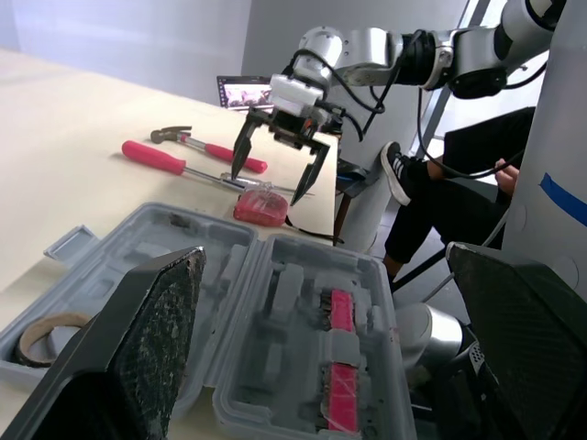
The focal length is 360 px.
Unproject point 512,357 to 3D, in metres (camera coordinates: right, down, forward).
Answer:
(0.045, 0.028, 0.075)

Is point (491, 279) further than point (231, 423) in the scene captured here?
No

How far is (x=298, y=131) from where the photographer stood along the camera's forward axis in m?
0.401

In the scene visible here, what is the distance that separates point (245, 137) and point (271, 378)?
27.6 cm

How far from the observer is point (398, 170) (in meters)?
1.193

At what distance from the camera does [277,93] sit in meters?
0.379

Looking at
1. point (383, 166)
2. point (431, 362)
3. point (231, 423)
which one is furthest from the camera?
point (383, 166)

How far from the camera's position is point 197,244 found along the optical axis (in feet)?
1.048

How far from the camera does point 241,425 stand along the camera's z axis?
0.607 ft

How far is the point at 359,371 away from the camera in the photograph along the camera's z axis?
23.8 centimetres

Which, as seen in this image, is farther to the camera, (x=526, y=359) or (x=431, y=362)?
(x=431, y=362)

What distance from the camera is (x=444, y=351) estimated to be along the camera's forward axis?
1.253ft

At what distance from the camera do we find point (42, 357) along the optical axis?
0.195 metres

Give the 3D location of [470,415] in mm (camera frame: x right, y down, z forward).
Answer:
(138, 154, 284)

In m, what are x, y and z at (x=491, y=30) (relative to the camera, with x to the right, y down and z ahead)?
(0.212, -0.207, 0.390)

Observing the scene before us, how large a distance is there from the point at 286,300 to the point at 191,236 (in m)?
0.109

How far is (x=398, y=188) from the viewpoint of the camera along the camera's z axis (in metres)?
1.173

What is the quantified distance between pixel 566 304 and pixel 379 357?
206mm

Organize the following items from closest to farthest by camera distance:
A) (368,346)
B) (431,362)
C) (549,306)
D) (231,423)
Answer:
(549,306) < (231,423) < (368,346) < (431,362)

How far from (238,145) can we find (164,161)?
10.1cm

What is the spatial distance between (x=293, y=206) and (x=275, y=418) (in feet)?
0.919

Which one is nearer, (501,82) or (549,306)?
(549,306)

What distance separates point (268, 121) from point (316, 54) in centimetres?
8.9
